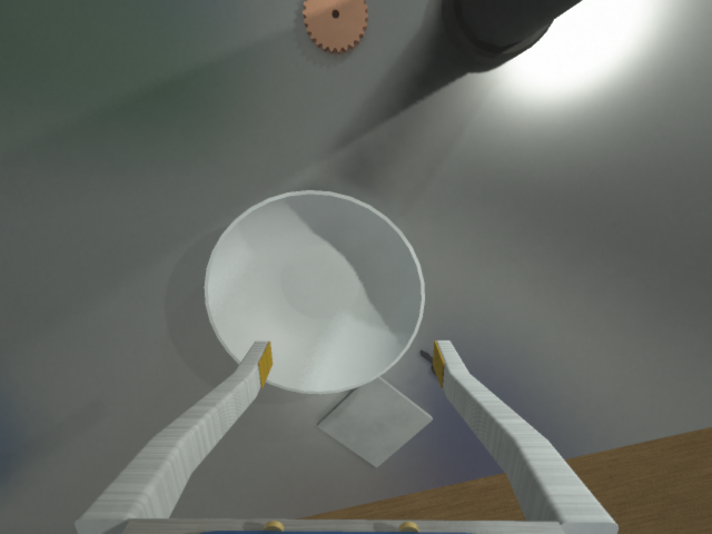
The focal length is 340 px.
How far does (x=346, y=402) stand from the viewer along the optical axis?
38.4cm

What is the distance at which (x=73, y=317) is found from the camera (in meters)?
0.352

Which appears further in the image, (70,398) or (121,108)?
(70,398)

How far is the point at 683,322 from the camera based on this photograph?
368 mm

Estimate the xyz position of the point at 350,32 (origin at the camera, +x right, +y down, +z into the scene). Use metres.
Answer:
(-0.004, -0.190, 0.272)

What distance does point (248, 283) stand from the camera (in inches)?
12.87

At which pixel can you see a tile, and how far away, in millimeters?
[374,421], 393 millimeters

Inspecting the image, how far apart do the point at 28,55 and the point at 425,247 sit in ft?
1.253

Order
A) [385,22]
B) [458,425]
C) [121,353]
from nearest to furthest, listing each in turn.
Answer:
1. [385,22]
2. [121,353]
3. [458,425]

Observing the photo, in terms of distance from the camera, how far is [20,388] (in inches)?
14.85

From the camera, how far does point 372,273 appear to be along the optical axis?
337 mm

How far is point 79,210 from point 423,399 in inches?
16.03

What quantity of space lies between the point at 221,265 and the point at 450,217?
0.218 metres

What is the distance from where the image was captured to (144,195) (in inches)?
12.45

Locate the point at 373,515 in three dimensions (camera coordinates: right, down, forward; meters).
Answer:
(0.089, 1.277, 1.722)

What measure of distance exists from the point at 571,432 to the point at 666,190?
0.956 feet

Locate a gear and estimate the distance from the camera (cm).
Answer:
[333, 28], 27.1 cm

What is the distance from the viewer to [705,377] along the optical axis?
39.0cm

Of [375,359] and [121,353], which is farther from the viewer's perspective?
[121,353]

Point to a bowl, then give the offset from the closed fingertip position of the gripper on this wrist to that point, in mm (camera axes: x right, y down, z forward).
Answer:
[316,290], offset (-38, -23, 157)
